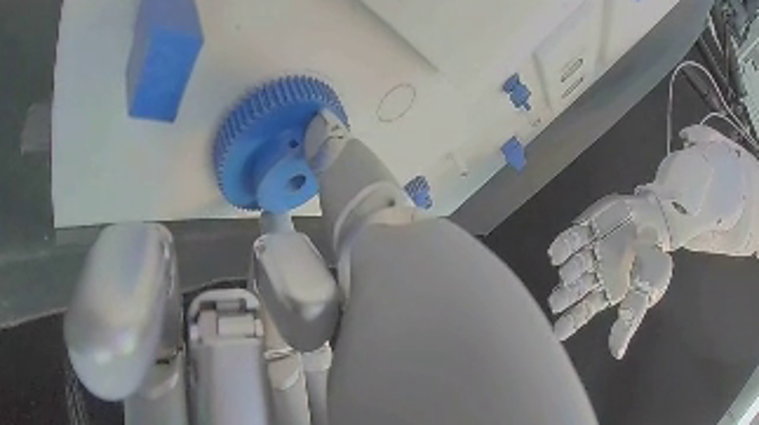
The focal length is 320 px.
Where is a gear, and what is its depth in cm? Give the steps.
Pixel: (276, 151)
Endpoints: (249, 209), (299, 75)
Size in the image = √((299 − 249)² + (209 − 75)²) = 143 px
Actual size ≈ 5.5 cm
Depth = focal length × actual size ÷ size in the image = 320 × 5.5 ÷ 143 = 12.3 cm
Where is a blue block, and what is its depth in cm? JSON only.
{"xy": [163, 48], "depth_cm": 5.2}
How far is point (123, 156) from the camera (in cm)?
9.6
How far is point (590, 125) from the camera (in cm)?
44.0
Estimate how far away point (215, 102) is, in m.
0.10
